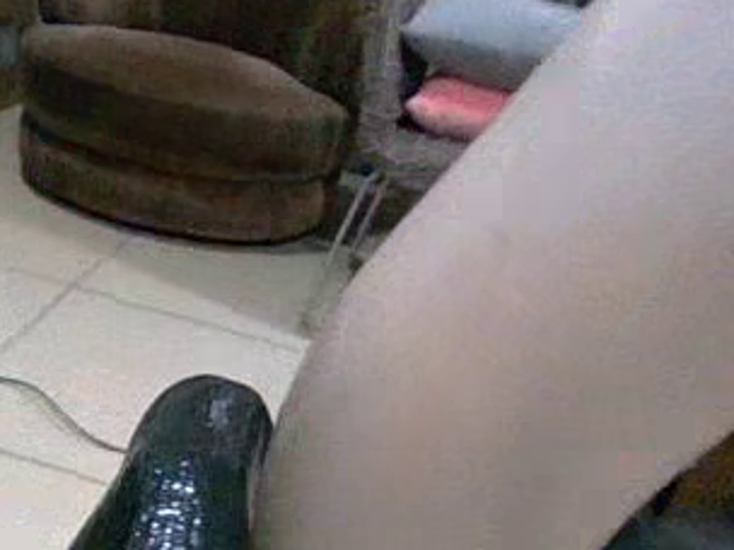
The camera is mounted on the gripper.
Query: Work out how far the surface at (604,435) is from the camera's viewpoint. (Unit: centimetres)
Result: 5.9
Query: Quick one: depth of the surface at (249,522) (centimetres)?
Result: 7.1
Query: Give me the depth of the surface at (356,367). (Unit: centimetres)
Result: 6.4
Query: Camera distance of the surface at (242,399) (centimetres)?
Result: 9.2
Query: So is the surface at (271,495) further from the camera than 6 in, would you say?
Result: no
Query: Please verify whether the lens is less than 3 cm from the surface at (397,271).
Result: no
